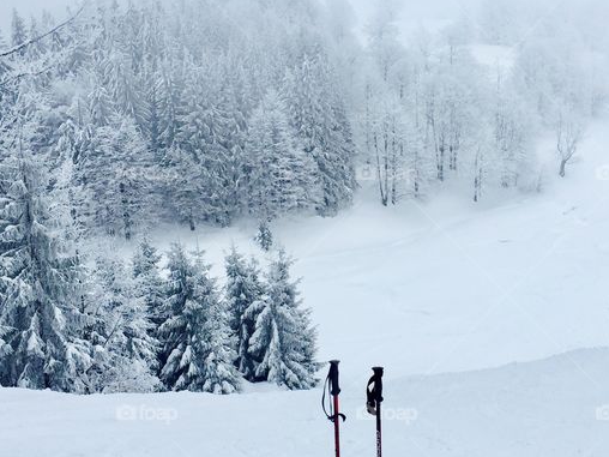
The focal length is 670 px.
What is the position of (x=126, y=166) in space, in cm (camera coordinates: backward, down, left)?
(-5681, -510, 1454)

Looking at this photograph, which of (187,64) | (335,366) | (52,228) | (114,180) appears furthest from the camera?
(187,64)

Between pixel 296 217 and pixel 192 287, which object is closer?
pixel 192 287

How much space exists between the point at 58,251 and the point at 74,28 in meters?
12.1

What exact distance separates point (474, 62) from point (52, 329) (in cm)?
5985

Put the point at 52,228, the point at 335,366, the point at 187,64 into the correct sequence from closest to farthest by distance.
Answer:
1. the point at 335,366
2. the point at 52,228
3. the point at 187,64

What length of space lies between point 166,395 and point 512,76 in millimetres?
72774

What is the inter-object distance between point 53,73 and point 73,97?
48223mm

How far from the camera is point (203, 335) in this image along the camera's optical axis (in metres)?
25.6

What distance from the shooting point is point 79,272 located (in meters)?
23.7

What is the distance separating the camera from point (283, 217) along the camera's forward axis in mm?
57237

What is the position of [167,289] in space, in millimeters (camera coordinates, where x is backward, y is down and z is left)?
(-26661, 2408, 5315)

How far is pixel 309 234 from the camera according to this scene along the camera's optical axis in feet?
180

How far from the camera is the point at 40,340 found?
2157 cm

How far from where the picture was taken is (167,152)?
194 feet

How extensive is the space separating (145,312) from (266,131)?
109 feet

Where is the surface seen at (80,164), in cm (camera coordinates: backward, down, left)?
(-5533, -503, 1770)

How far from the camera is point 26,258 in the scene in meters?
22.6

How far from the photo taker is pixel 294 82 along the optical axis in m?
64.5

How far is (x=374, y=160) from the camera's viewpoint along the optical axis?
64483mm

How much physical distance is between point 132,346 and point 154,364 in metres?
1.44

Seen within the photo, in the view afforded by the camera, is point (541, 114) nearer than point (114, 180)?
No

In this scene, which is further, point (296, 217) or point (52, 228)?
point (296, 217)
